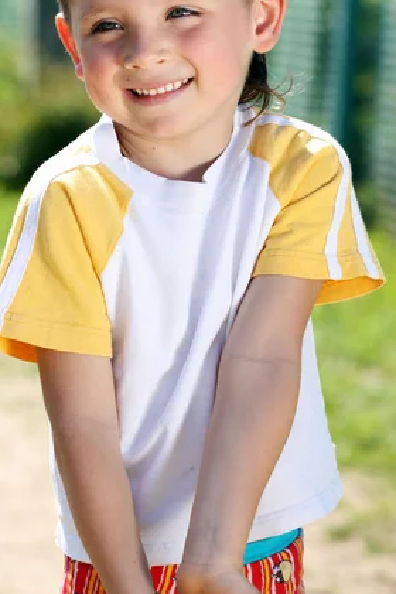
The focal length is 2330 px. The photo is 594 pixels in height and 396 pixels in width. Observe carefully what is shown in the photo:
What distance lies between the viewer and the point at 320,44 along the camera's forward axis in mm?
12787

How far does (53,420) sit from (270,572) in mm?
466

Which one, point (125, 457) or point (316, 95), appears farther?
point (316, 95)

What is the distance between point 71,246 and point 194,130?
0.26 meters

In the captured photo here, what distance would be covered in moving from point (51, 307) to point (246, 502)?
0.37 m

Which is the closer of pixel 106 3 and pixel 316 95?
pixel 106 3

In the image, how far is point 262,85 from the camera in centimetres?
357

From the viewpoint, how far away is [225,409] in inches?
126

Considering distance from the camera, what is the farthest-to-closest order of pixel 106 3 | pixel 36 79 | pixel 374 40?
pixel 36 79 > pixel 374 40 > pixel 106 3

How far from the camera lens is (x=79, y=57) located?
10.7 ft

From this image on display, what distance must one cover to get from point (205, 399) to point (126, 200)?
1.01ft

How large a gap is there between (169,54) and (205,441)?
53 centimetres

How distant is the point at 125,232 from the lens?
10.5ft

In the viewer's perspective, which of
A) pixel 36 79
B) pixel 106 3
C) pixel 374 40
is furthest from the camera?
pixel 36 79

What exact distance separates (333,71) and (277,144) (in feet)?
29.4

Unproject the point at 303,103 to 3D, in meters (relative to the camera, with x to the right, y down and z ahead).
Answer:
(0.58, -1.07, 12.83)

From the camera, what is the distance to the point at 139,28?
3101 mm

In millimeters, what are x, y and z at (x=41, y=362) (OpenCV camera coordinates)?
(-216, 91, 3209)

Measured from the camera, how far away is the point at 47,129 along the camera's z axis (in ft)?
47.6

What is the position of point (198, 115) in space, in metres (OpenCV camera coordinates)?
(0.00, -0.25, 3.21)

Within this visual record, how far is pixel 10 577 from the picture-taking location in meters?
6.17

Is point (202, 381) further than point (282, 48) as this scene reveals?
No

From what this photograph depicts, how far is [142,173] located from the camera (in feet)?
10.7
